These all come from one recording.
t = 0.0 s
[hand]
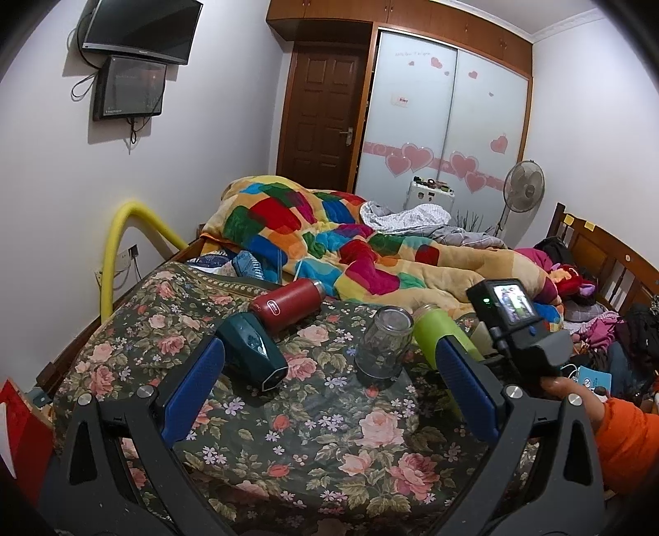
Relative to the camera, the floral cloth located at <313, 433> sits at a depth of 10 inches.
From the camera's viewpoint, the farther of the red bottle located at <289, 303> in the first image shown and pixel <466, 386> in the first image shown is the red bottle located at <289, 303> in the first image shown.
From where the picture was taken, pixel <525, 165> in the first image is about 53 inches away.
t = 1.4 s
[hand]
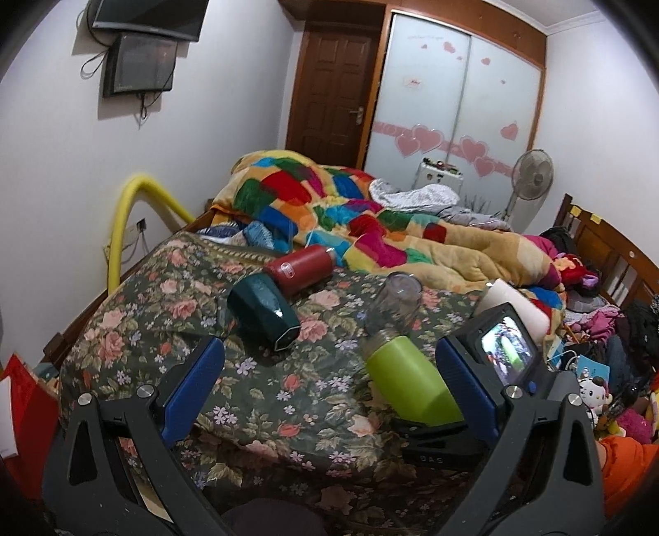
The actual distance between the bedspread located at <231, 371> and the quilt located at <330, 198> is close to 33 inches.
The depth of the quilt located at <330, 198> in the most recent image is 39 inches.
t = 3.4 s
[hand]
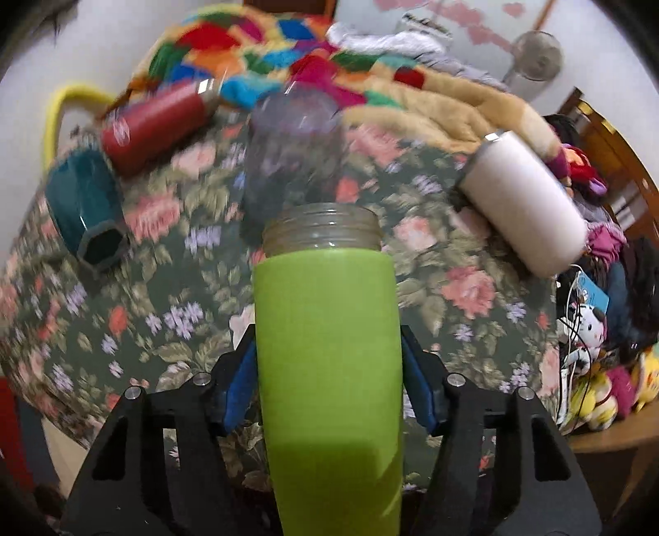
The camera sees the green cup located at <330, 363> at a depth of 3 inches.
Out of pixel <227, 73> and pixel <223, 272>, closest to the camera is pixel <223, 272>.
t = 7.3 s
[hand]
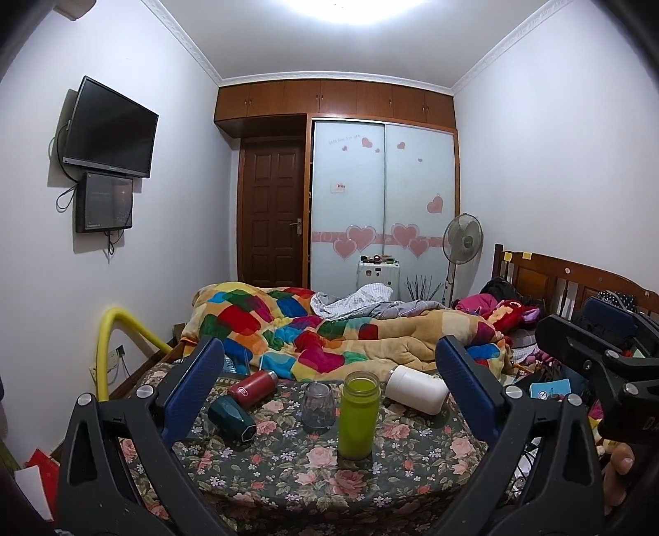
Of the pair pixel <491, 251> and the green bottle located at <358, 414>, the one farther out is pixel <491, 251>.
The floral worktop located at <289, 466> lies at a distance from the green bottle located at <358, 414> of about 7 inches.
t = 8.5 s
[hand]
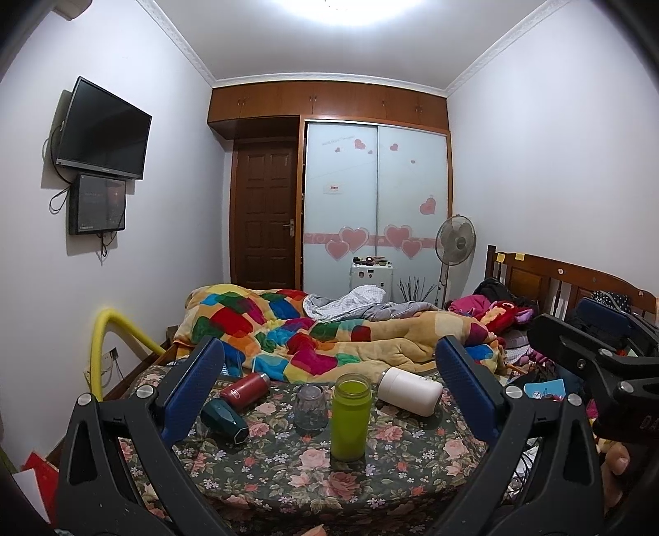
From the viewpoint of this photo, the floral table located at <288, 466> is 13 inches away.
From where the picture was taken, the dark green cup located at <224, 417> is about 15 inches away.
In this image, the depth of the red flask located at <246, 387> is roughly 20 inches.
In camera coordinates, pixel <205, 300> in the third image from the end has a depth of 6 inches.
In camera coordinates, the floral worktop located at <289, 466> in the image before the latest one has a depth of 13 inches.
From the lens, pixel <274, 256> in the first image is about 27 inches away.
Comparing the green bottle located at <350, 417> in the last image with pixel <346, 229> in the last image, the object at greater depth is pixel <346, 229> in the last image.
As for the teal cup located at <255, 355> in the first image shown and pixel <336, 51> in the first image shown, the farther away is pixel <336, 51> in the first image shown.
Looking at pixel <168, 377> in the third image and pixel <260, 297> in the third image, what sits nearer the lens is pixel <260, 297> in the third image.
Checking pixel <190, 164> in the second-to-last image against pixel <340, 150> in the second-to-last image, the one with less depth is pixel <190, 164> in the second-to-last image.
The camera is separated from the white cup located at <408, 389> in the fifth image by 19 inches.
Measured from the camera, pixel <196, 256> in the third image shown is 6 inches away.
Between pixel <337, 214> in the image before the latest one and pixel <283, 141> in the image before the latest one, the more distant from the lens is pixel <283, 141> in the image before the latest one.
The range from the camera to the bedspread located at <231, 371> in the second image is 11 inches.
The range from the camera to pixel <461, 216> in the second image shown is 34 inches.
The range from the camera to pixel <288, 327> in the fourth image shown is 43 inches.
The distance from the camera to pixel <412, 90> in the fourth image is 83 inches.
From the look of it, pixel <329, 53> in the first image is 82 inches from the camera.
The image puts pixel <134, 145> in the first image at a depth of 34 inches.
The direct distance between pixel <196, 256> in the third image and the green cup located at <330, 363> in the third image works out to 5 inches.
